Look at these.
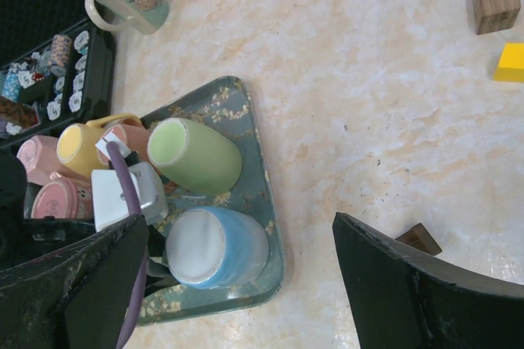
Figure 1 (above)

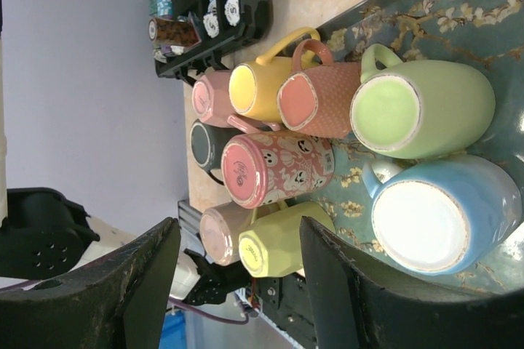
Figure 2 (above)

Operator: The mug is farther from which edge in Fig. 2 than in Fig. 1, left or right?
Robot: left
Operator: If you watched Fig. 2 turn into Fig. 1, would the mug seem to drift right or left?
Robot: left
